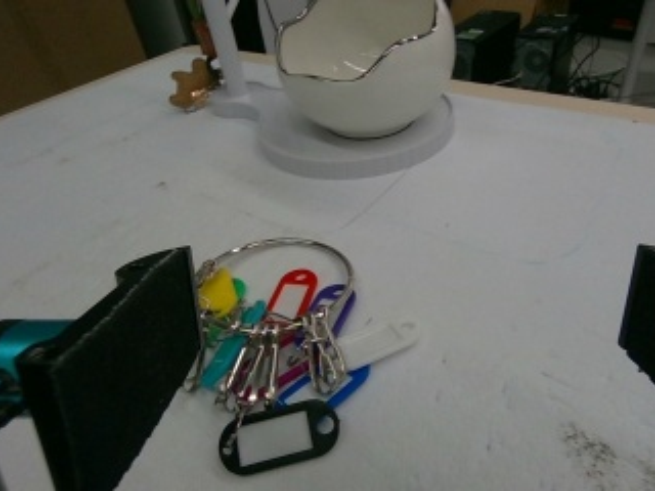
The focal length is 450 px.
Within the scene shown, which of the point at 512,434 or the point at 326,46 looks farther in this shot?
the point at 326,46

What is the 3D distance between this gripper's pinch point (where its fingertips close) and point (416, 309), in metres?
0.120

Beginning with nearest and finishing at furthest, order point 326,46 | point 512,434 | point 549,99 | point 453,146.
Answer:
point 512,434, point 453,146, point 326,46, point 549,99

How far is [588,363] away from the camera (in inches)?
7.34

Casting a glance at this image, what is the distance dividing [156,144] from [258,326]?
0.924ft

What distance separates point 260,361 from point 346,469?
0.190 ft

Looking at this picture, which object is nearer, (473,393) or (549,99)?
(473,393)

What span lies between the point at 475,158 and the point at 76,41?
6.015 feet

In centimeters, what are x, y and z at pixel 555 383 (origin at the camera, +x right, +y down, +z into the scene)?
(9.7, 5.9, 18.2)

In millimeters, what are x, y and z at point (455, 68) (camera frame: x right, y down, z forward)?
(453, -625, 1535)

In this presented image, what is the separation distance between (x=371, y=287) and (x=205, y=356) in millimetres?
91

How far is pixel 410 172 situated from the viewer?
0.325 m

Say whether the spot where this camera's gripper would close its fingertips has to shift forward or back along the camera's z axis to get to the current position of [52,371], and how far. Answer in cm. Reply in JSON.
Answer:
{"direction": "back", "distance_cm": 5.7}

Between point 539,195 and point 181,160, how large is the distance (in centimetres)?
28.7

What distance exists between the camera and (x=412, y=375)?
0.645ft

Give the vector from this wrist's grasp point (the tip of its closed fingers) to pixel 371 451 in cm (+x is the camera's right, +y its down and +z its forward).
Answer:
(0.0, 7.5, 6.2)

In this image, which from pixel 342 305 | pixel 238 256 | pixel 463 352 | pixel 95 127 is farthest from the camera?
pixel 95 127

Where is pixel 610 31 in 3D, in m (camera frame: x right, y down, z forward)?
(1.513, -1.144, 2.245)

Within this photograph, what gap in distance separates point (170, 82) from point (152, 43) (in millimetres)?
1733

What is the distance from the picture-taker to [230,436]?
17.7 cm

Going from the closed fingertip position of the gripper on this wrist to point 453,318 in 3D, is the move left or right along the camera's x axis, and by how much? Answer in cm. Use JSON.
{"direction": "right", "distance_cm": 4.5}

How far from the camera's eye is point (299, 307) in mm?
234

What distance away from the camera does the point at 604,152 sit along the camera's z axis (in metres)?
0.309

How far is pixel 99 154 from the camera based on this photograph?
0.422 m

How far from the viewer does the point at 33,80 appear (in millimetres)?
1654

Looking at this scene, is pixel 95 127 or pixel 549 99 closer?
pixel 549 99

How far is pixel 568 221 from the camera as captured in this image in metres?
0.258
